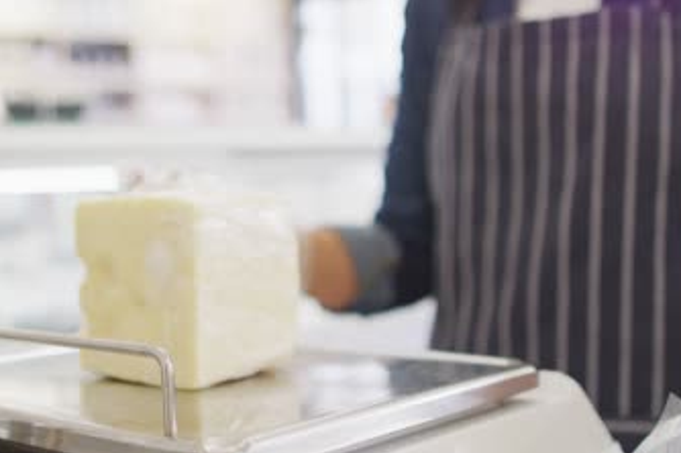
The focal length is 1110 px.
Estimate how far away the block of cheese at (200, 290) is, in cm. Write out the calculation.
Edge pixels: (79, 292), (299, 290)
Real size ≈ 11.8 cm
Size in pixels = √((299 - 79)² + (292 - 290)²) = 220 px
Distance = focal length × real size / size in pixels = 1110 × 11.8 / 220 = 59.5 cm
